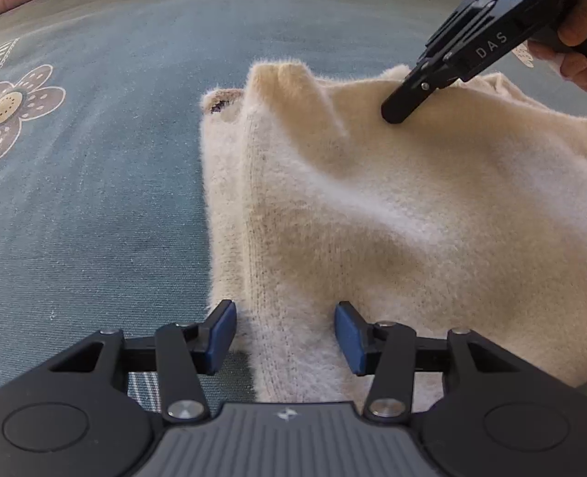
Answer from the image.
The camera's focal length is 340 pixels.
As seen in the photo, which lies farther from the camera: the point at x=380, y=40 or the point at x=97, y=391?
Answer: the point at x=380, y=40
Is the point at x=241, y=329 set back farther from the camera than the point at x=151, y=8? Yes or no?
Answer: no
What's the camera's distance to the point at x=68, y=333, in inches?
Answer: 6.6 inches
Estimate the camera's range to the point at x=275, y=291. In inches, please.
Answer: 6.3 inches
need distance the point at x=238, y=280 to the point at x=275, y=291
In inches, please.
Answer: 0.8 inches
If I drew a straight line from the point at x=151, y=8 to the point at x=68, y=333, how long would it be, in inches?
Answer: 17.5 inches
